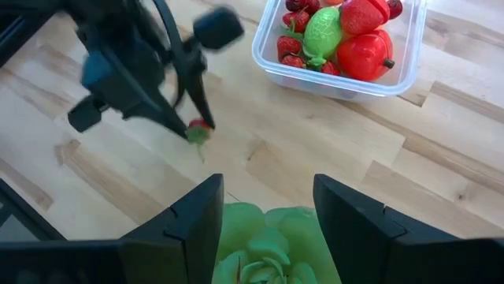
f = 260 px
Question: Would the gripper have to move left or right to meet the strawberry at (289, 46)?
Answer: right

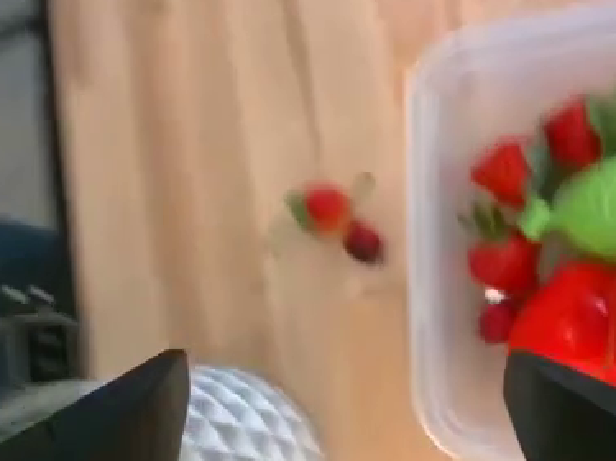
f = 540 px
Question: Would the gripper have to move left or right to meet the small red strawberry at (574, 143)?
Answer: right

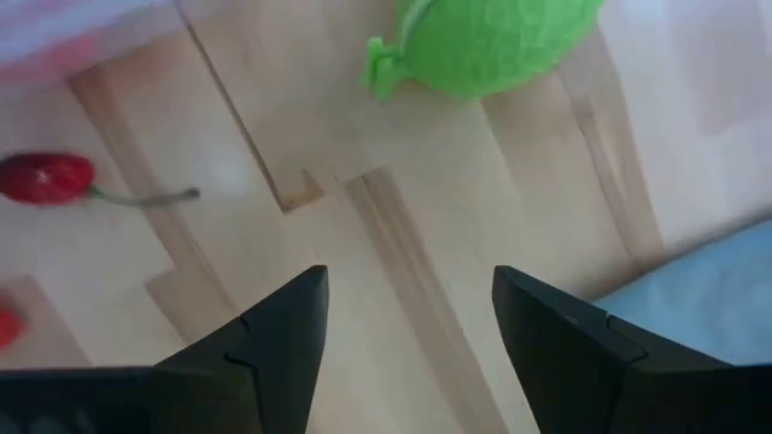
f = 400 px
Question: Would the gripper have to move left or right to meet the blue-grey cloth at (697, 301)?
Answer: right

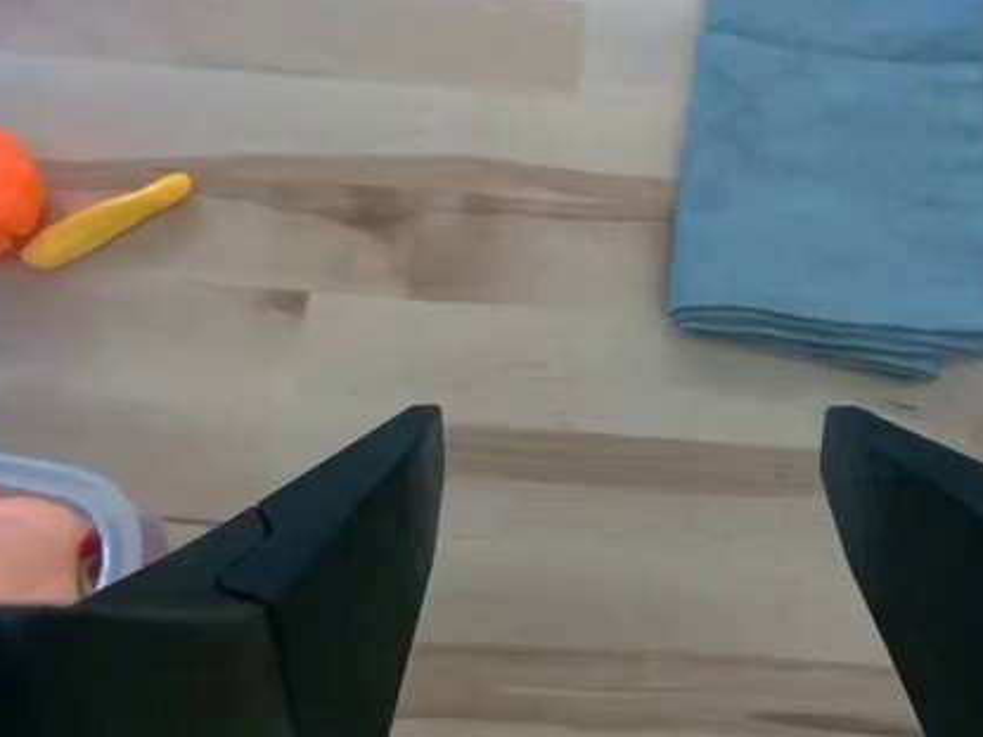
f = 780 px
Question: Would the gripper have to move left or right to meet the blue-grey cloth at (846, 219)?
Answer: right

